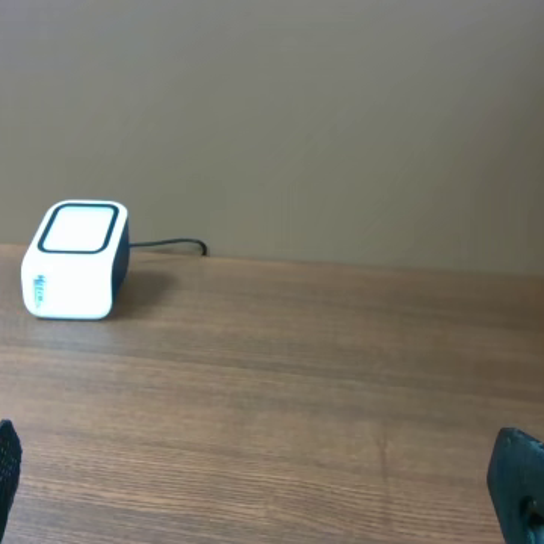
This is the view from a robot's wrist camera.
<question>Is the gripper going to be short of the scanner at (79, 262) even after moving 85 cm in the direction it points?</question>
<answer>no</answer>
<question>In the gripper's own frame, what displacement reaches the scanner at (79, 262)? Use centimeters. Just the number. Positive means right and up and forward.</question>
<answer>[-17.3, -12.0, 36.4]</answer>
